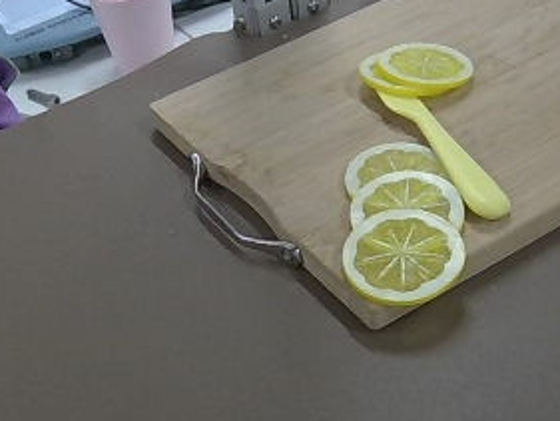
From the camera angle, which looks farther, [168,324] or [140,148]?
[140,148]

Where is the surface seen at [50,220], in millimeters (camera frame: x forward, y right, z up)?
(550, -137, -6)

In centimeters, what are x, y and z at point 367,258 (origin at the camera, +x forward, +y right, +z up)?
(45.7, 4.3, -2.4)

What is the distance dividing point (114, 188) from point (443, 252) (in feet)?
0.706

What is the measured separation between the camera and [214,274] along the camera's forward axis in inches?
19.55

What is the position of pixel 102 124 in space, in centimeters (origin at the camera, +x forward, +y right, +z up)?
(62.2, -12.0, 5.8)

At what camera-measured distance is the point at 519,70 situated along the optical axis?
57.8 cm

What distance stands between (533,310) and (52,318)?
0.804ft

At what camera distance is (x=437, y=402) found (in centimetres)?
41.4

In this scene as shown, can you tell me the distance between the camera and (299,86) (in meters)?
0.595

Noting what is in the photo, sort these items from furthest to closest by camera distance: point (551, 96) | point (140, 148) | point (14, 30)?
point (14, 30) → point (140, 148) → point (551, 96)

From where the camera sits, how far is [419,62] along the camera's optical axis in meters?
0.578

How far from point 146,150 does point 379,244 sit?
196mm

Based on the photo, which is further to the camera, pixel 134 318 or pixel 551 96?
pixel 551 96

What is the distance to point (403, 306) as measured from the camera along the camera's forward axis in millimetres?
440

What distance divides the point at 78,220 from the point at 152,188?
0.049 m

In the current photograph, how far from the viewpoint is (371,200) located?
0.488 meters

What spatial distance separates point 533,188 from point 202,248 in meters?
0.179

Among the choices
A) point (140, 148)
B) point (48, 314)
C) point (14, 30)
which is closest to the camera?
point (48, 314)

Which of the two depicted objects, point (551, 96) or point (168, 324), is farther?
point (551, 96)

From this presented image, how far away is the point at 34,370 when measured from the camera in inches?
18.05

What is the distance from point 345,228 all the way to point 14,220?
20.7 centimetres

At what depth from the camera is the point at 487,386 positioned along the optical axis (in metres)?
0.418
